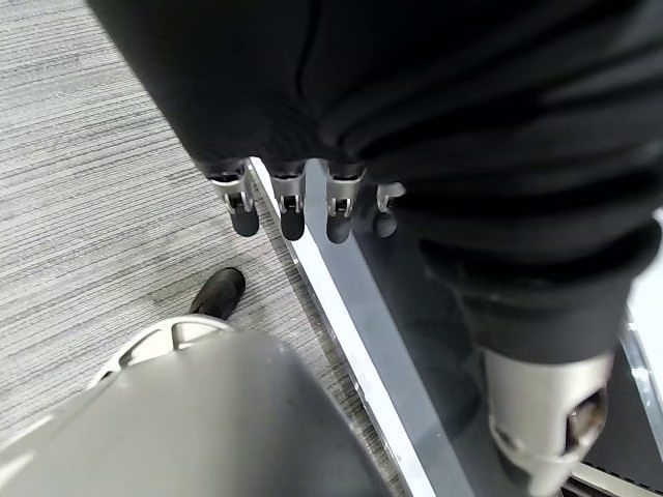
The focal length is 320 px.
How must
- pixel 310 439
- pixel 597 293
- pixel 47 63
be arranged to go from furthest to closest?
1. pixel 47 63
2. pixel 310 439
3. pixel 597 293

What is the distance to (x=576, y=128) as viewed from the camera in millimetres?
41

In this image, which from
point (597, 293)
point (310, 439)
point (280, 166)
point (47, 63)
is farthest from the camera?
point (47, 63)

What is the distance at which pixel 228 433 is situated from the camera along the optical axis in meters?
0.082

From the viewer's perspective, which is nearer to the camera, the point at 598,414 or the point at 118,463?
the point at 598,414

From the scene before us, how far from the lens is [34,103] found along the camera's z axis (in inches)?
20.35

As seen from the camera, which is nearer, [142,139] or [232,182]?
[232,182]

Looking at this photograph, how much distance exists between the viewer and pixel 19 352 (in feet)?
1.645

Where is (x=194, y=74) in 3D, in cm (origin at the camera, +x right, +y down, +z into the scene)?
(-2.6, -3.6, 5.8)

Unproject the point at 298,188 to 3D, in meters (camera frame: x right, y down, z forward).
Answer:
(-0.019, -0.042, 0.164)

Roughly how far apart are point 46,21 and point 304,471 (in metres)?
0.809

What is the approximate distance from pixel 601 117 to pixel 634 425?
1.008 ft

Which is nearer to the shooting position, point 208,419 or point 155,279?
point 208,419

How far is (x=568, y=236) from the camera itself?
0.047 metres

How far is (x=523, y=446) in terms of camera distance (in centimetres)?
7.0

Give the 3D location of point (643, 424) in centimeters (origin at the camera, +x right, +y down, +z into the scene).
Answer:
(22.5, 11.1, 23.0)

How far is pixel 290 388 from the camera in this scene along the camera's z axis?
9.7 cm

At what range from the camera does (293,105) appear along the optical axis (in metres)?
0.064

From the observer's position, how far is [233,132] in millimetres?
77

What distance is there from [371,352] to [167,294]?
373mm

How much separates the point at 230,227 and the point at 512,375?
0.610m

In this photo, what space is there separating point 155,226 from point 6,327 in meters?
0.266

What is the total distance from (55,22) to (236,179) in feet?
2.298
